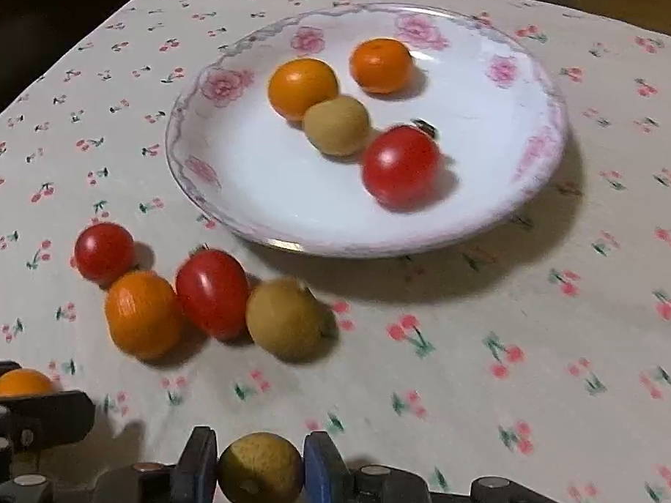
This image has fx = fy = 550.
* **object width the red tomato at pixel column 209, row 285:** 3.0 centimetres
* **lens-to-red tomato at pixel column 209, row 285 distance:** 21.2 centimetres
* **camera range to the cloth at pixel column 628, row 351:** 17.7 centimetres
